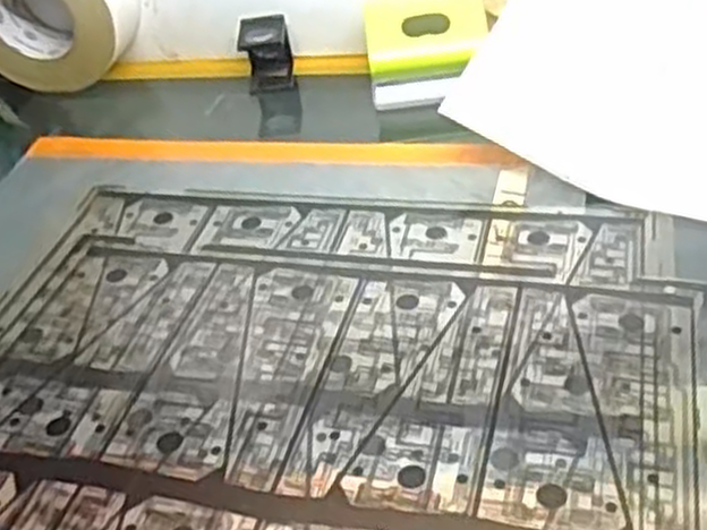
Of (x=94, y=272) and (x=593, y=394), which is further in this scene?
(x=94, y=272)

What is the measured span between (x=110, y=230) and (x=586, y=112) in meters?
0.348

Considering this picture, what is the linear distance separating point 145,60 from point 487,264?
44.3 cm

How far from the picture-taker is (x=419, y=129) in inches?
28.44

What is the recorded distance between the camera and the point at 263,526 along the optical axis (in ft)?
1.408

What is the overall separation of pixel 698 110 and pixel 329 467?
37.5cm

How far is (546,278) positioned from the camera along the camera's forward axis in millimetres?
528

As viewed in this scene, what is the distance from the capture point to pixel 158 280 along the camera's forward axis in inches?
22.95

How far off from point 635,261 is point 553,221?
0.203 feet

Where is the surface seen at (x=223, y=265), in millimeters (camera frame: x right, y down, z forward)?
(-84, -1, 585)

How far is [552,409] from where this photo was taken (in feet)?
1.484

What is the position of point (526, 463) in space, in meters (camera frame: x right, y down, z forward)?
(0.083, 0.094, 0.430)

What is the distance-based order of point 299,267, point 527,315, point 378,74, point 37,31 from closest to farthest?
point 527,315 < point 299,267 < point 378,74 < point 37,31

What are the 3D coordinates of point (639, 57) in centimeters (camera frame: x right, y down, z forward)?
(21.7, -15.7, 64.3)

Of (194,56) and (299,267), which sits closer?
(299,267)

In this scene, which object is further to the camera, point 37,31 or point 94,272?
point 37,31

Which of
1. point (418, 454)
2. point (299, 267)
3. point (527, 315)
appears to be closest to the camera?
point (418, 454)

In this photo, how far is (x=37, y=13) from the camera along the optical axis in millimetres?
824

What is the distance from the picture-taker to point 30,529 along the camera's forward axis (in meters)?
0.452

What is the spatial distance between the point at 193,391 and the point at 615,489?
0.230m

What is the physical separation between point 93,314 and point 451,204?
0.793 feet

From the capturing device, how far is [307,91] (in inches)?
32.17

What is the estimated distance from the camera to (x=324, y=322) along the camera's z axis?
0.529 metres
